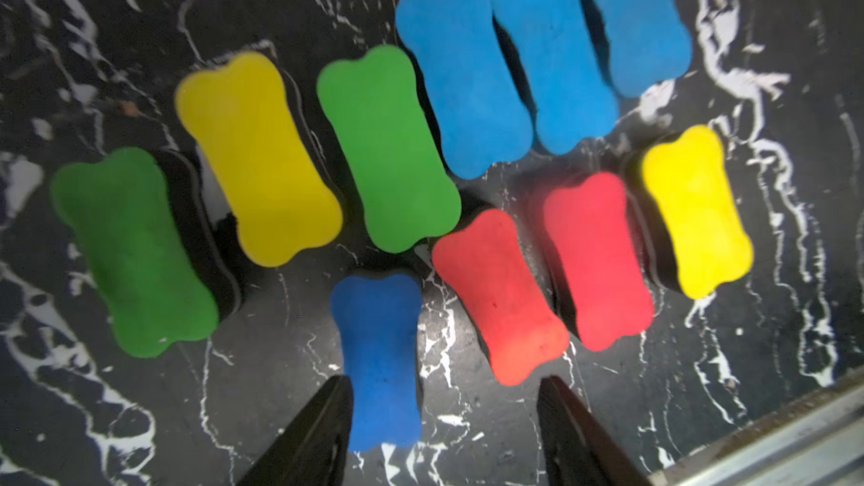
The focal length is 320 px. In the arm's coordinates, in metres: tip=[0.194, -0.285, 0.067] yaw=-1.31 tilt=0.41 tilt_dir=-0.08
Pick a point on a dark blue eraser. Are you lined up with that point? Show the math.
Dark blue eraser: pixel (378, 358)
Where the gripper would land: (430, 315)
Offset right in the picture ≈ -0.023 m
Offset up in the picture ≈ -0.008 m
Picture right, in the arm's axes = (cos(yaw), sin(yaw)) = (cos(-1.31), sin(-1.31)) = (0.258, -0.966)
Picture up, in the arm's axes = (-sin(yaw), cos(yaw)) = (0.966, 0.258)
Move = offset right × picture right + offset up × picture up = -0.023 × (0.258, -0.966) + (-0.008) × (0.966, 0.258) = (-0.014, 0.020) m
Goal = tip + move = (0.194, -0.285) + (-0.014, 0.020) = (0.180, -0.265) m
Length of the move = √((-0.014)² + 0.020²) = 0.024 m
Lined up (within 0.02 m)? 0.024 ≥ 0.02, so no
